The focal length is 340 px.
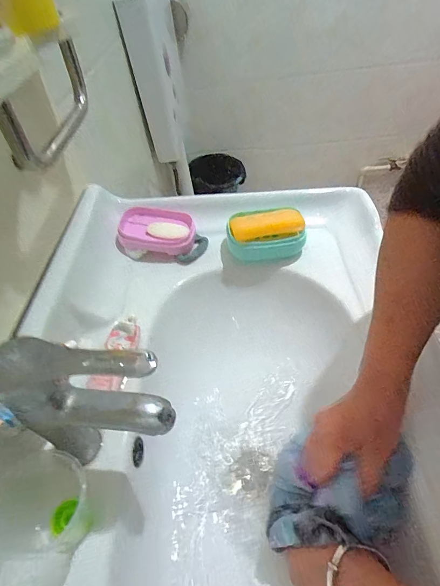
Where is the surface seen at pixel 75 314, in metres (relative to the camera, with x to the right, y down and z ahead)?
(-0.186, 0.028, 0.434)

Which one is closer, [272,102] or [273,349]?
[273,349]

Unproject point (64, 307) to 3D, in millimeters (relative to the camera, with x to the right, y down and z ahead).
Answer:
(-197, 18, 428)

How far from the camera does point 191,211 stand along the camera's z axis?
56.6cm

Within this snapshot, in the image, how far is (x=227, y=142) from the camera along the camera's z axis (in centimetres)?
160.1

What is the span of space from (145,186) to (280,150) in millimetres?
750

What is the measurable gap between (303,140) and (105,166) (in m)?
0.960

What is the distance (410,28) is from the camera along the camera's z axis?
1319mm

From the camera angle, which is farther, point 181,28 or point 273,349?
point 181,28

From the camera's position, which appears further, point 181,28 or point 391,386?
point 181,28

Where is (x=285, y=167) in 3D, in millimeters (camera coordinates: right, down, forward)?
(318, -612, 1640)

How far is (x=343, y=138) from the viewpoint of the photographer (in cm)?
159.7

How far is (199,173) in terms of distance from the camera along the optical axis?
1.543 m

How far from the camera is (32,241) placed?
0.628 metres

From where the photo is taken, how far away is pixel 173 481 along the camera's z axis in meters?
0.427

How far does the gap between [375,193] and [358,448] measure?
64.19 inches

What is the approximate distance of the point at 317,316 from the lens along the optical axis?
0.520 m

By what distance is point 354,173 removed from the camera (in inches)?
66.81

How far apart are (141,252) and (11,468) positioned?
0.330m

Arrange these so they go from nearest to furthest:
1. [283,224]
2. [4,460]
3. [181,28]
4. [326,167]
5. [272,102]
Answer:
[4,460] < [283,224] < [181,28] < [272,102] < [326,167]

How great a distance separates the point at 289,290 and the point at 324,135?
1335 millimetres

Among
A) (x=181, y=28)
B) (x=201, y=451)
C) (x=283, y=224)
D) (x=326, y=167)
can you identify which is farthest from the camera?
(x=326, y=167)

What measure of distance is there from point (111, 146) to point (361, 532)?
1063mm
